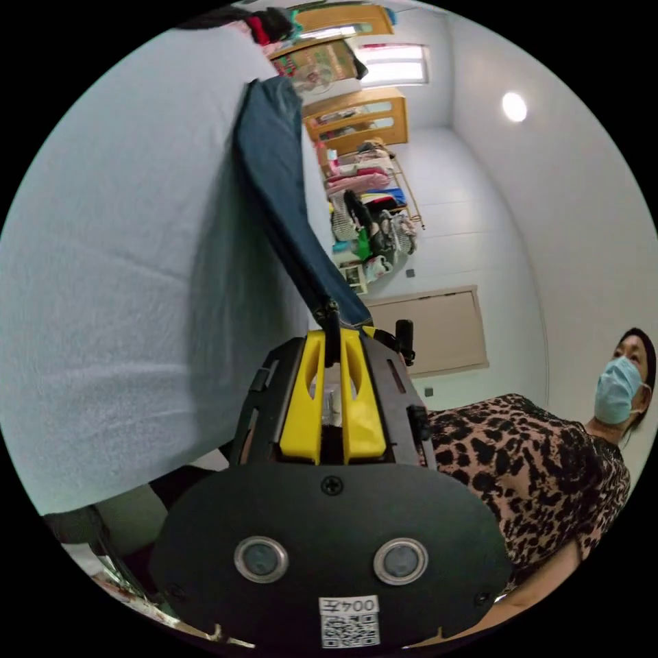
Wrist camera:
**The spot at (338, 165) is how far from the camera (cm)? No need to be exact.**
Approximately 258 centimetres.

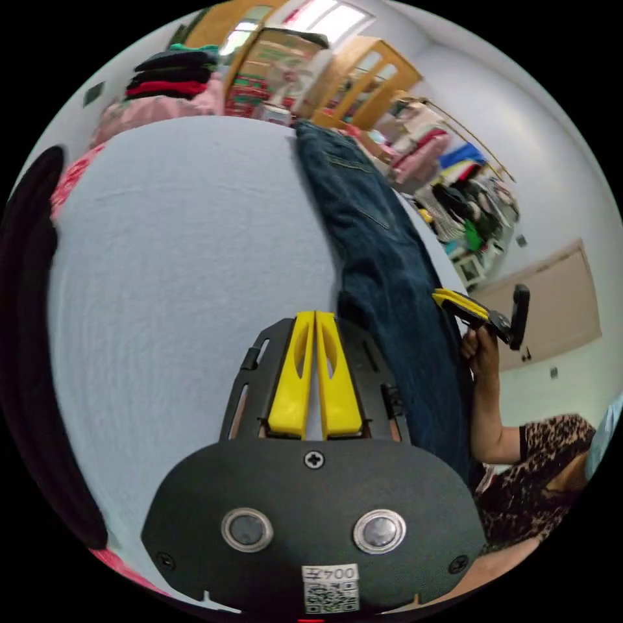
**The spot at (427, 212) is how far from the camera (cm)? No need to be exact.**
Approximately 142 centimetres.

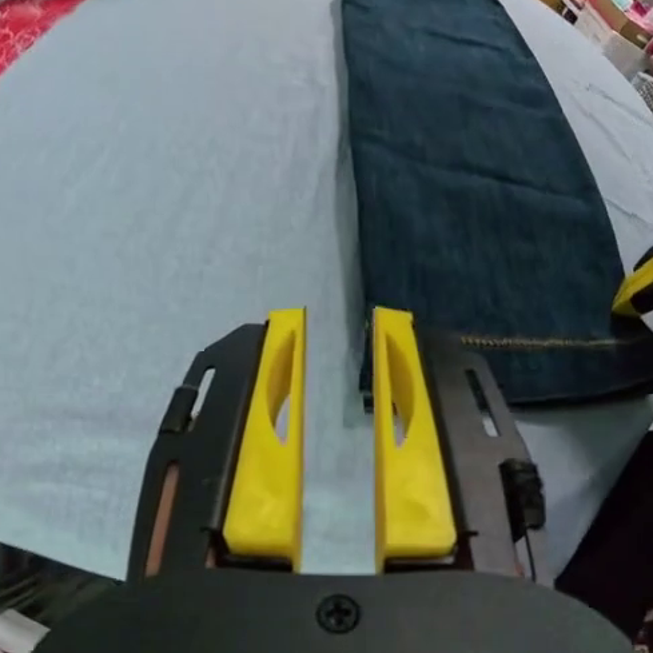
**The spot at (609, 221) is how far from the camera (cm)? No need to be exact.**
Approximately 42 centimetres.

